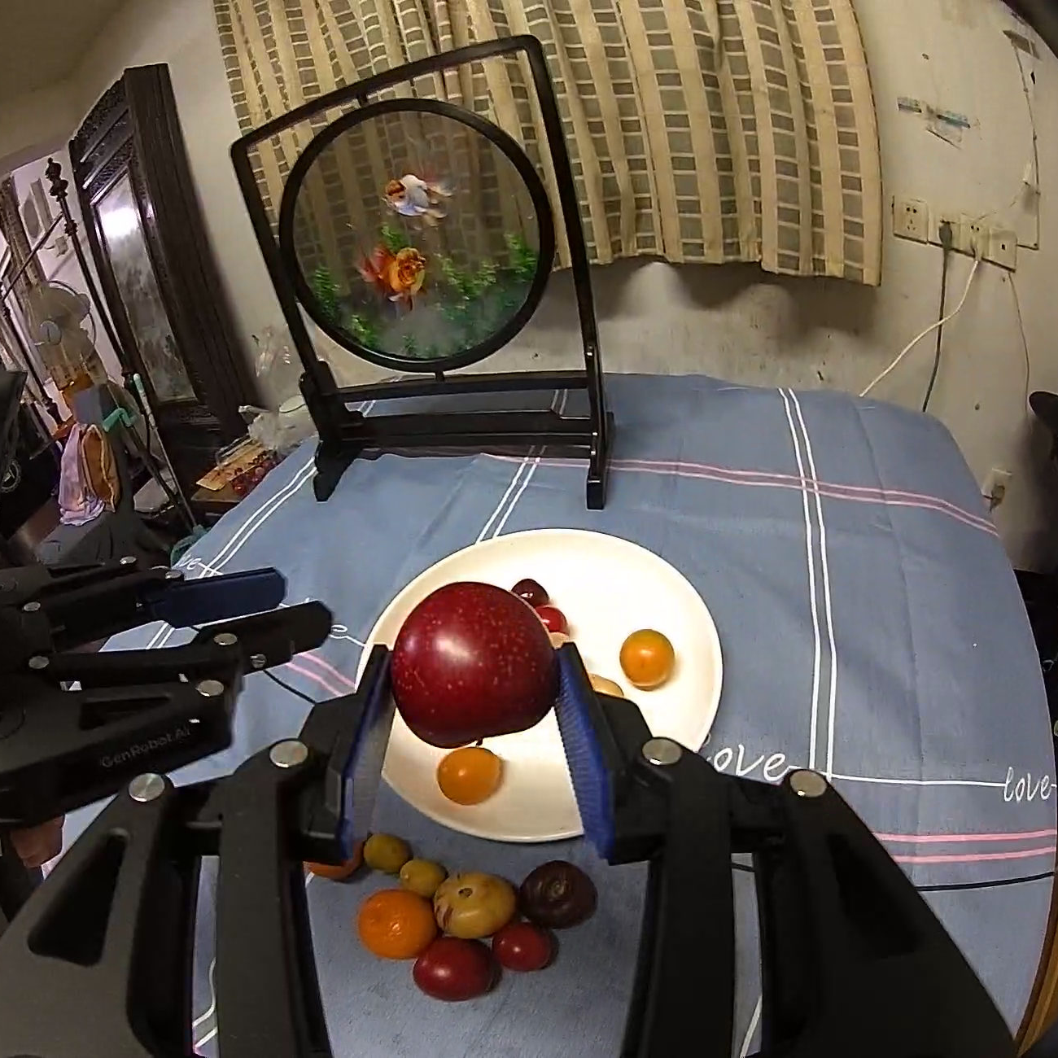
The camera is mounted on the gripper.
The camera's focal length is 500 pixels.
farther target (the red apple seen at (472, 663), the white plate seen at (677, 712)): The white plate
the round fish screen seen at (415, 236) or the blue tablecloth seen at (850, 586) farther away: The round fish screen
the red apple seen at (472, 663) breadth: 1.4 inches
distance between the red apple seen at (472, 663) and the round fish screen seen at (415, 236): 17.9 inches
